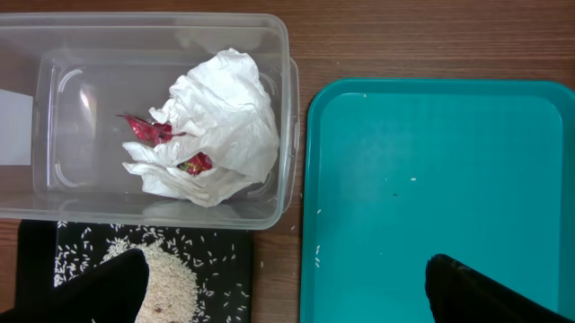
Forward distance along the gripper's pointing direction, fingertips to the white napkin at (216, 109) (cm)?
Still 24.6 centimeters.
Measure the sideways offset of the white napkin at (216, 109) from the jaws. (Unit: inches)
3.1 inches left.
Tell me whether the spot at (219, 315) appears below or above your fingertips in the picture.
In the picture, the spot at (219, 315) is below the fingertips.
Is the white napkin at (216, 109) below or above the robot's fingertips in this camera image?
In the camera image, the white napkin at (216, 109) is above the robot's fingertips.
